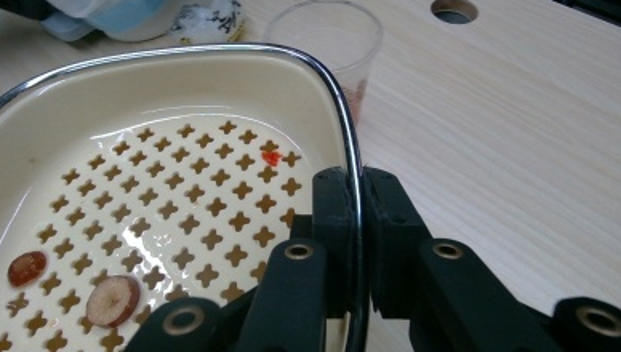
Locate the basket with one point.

(143, 197)

